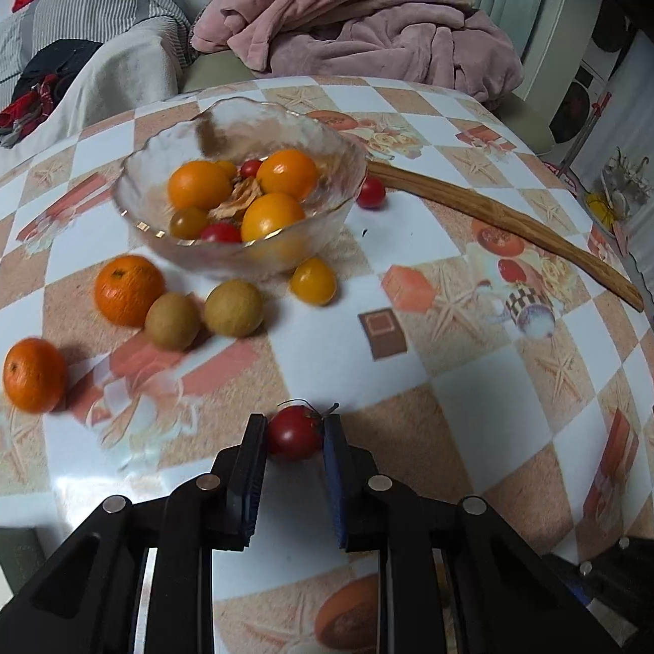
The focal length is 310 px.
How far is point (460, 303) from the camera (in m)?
0.158
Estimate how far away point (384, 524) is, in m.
0.067
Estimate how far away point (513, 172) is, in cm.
22.6
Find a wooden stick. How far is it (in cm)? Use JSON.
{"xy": [481, 208], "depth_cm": 18.2}
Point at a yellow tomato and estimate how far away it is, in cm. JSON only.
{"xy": [313, 282], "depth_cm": 14.0}
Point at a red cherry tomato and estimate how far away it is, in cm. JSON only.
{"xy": [372, 196], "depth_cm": 17.2}
